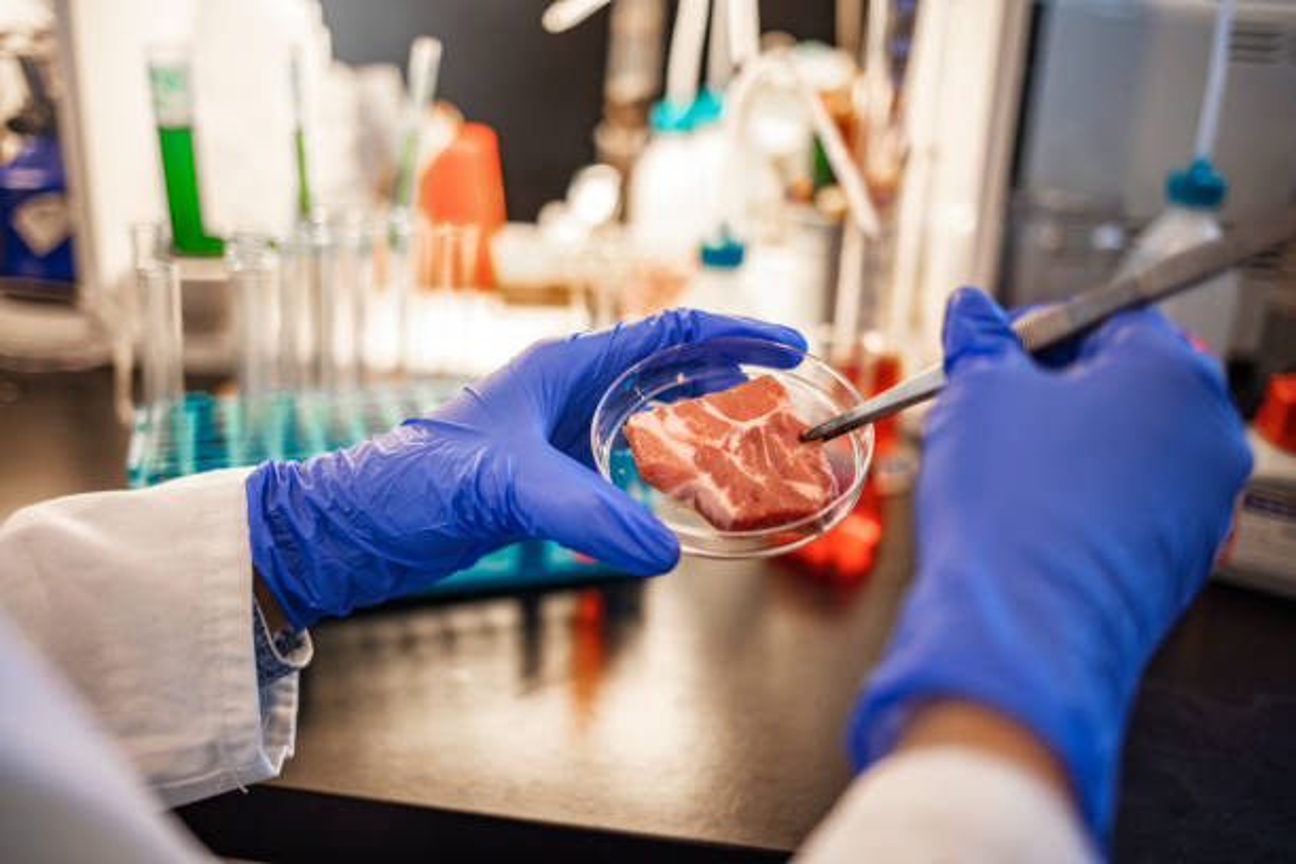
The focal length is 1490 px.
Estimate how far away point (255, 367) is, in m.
0.692
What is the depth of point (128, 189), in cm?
82.6
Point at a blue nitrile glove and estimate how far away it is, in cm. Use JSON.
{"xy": [469, 479], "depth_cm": 51.2}
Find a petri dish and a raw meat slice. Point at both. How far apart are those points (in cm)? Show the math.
Petri dish: pixel (716, 378), depth ≈ 56.7 cm
Raw meat slice: pixel (733, 456), depth ≈ 52.5 cm
Difference across the image ≈ 2.9 cm
Depth difference = 56.7 - 52.5 = 4.2 cm
Straight-line distance = sqrt(difference across the image^2 + depth difference^2) = sqrt(2.9^2 + 4.2^2) = 5.1 cm
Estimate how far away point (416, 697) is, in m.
0.570
